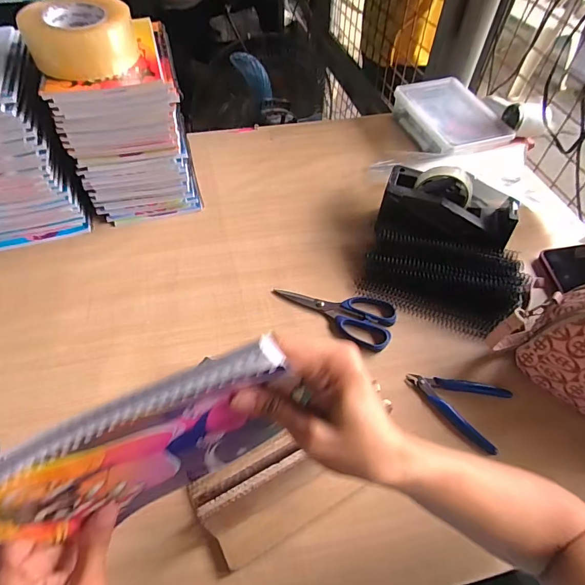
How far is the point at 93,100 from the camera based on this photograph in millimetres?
493

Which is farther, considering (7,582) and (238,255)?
(238,255)

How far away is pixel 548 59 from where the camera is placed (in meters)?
0.744

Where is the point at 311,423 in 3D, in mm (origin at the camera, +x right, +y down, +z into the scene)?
(11, 74, 220)

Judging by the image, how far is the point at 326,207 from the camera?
2.315ft

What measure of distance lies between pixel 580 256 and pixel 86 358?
0.774 meters

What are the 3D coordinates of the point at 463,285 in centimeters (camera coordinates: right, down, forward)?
(26.1, -1.1, 59.5)

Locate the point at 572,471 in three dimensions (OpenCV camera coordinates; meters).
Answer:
(0.327, 0.208, 0.454)

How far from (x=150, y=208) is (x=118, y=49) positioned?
0.789ft

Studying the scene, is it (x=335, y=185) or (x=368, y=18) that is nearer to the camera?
(x=335, y=185)

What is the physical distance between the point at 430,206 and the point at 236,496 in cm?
47.9

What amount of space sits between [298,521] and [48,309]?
0.449 m

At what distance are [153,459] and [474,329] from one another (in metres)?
0.468

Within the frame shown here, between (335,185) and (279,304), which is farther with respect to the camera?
(335,185)

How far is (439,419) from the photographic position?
18.84 inches

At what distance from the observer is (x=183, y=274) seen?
603 millimetres

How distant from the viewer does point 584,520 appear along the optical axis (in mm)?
294

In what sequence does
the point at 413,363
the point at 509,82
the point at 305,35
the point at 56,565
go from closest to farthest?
the point at 56,565
the point at 413,363
the point at 509,82
the point at 305,35

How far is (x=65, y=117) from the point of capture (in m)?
0.508

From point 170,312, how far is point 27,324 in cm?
19.6

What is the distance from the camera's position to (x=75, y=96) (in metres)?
0.485

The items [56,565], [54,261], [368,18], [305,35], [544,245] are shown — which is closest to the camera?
[56,565]

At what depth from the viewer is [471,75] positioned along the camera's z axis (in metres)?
0.947
